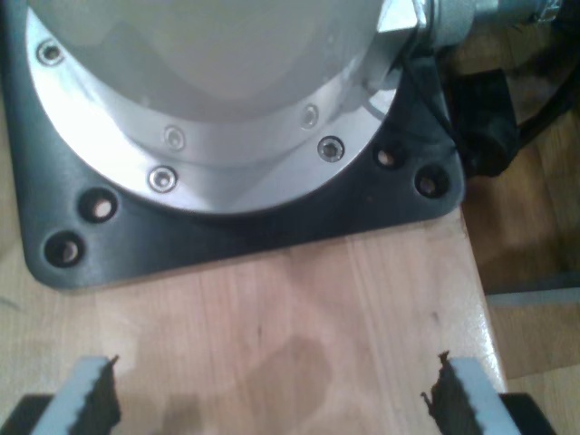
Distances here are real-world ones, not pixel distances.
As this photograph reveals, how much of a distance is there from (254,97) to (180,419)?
120mm

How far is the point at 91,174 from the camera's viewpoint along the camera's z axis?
0.176 meters

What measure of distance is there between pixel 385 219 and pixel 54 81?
11.6 centimetres

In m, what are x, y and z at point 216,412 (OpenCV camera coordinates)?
(-0.024, 0.062, 0.179)

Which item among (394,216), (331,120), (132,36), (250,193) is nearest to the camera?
(132,36)

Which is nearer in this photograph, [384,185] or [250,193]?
[250,193]

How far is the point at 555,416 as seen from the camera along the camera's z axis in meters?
0.923

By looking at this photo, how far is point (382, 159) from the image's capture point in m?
0.178

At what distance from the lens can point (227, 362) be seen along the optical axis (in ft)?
0.597

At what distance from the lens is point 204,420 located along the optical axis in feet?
0.587

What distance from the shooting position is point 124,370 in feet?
0.589

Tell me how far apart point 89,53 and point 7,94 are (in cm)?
11.5

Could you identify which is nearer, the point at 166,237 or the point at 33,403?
the point at 33,403

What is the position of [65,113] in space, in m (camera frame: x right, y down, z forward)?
(-0.069, -0.033, 0.170)

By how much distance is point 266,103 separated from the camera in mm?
103

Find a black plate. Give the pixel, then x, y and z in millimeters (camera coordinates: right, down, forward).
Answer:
(227, 227), at (-19, 2, 170)

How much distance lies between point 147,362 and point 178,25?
5.20 inches

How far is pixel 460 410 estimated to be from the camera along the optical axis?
4.32 inches
